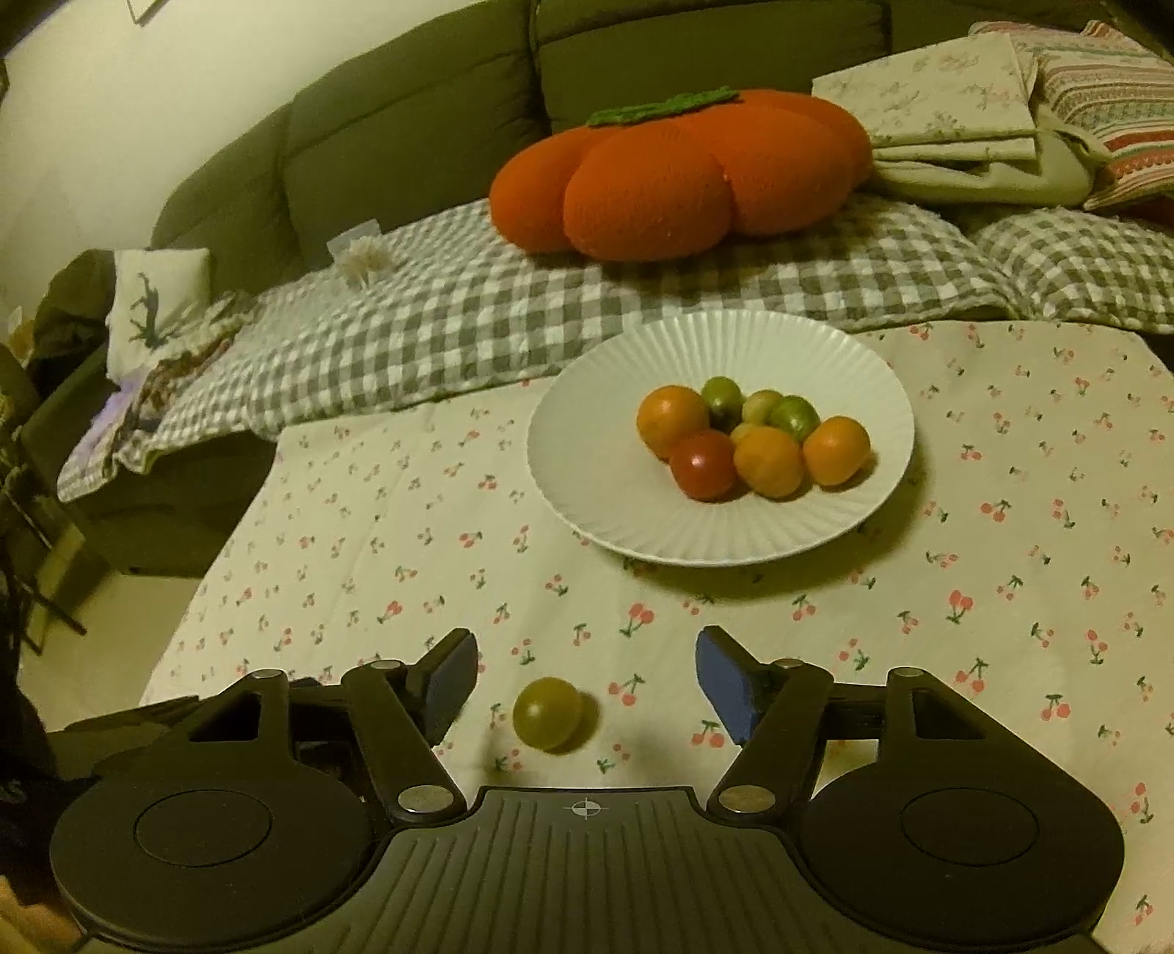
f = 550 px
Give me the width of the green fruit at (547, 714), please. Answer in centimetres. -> 2.9cm
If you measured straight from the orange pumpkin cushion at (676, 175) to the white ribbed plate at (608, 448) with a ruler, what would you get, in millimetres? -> 202mm
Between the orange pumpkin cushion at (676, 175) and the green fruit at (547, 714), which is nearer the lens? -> The green fruit
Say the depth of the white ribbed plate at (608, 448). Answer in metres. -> 0.310m
